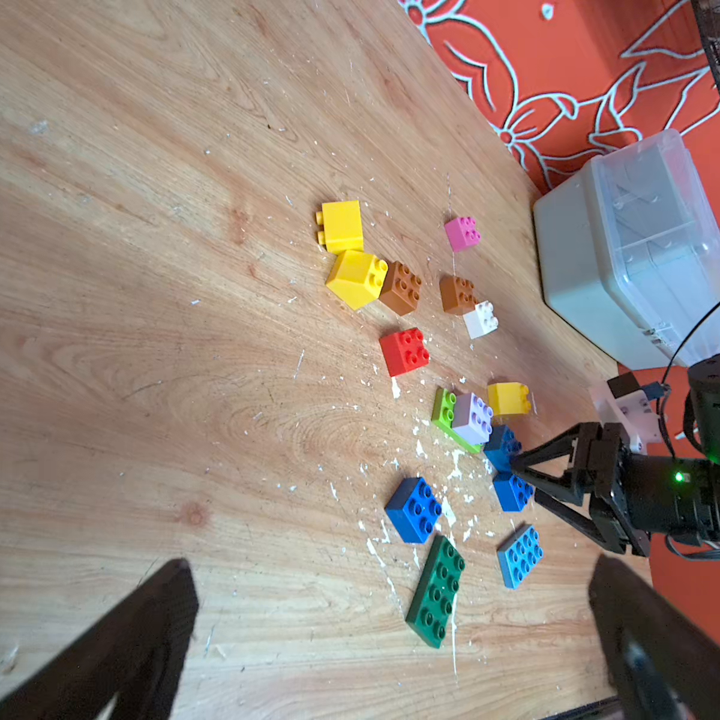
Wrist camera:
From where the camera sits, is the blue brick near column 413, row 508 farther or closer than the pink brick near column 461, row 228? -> closer
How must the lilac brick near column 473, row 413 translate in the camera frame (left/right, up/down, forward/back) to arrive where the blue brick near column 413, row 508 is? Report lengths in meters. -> 0.058 meters to the left; 0.053 meters down; 0.072 meters back
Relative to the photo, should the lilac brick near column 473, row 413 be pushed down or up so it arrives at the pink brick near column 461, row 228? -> up
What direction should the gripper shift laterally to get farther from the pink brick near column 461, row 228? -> left
